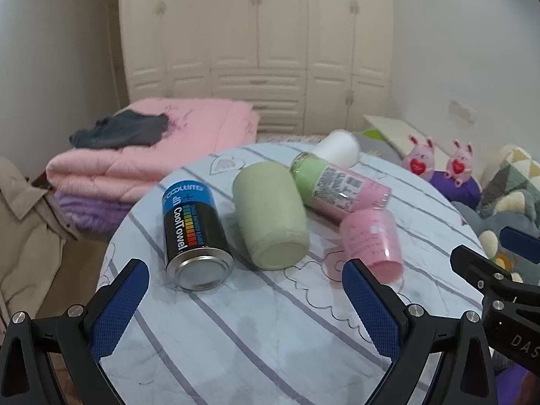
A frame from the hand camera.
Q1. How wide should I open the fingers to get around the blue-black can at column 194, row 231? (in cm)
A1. My estimate is 5.8 centimetres.

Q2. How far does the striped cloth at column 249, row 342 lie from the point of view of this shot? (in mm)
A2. That's 168 millimetres.

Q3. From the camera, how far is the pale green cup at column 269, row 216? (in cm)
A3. Roughly 22.1 centimetres from the viewpoint.

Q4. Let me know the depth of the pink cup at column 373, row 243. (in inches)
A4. Somewhere near 7.5 inches.

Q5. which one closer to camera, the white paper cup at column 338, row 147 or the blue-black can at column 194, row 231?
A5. Closer: the blue-black can

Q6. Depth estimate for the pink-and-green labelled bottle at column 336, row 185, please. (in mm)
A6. Maybe 263 millimetres.

